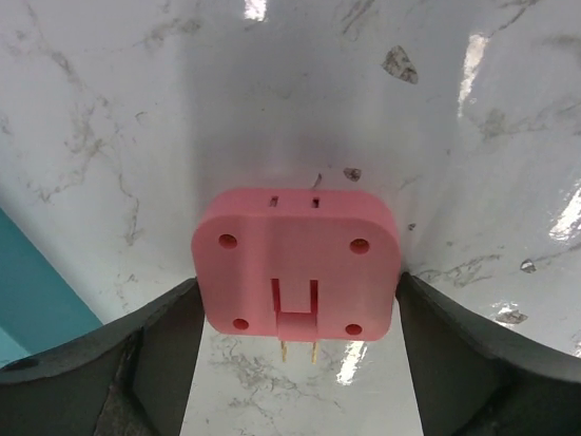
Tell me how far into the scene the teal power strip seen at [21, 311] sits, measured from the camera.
145 mm

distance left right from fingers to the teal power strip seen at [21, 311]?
99 mm to the left

